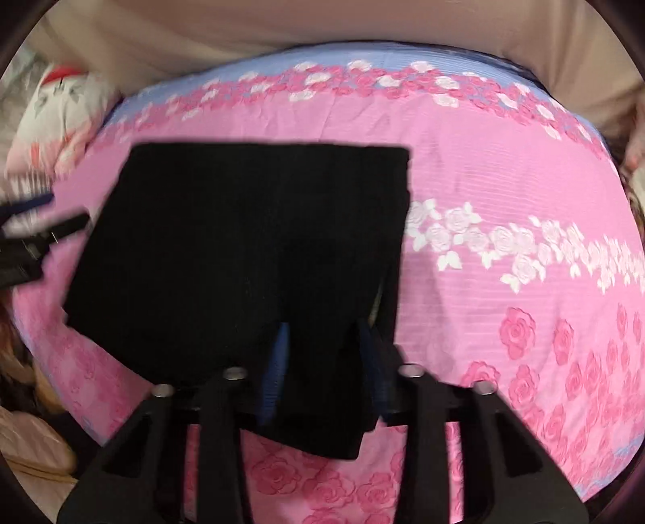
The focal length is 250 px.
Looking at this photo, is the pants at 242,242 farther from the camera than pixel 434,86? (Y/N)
N
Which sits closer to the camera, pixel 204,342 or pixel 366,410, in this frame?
pixel 366,410
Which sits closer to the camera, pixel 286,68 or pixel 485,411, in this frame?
pixel 485,411
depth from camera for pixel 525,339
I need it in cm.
12.7 cm
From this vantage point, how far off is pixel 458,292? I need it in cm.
15.0 cm
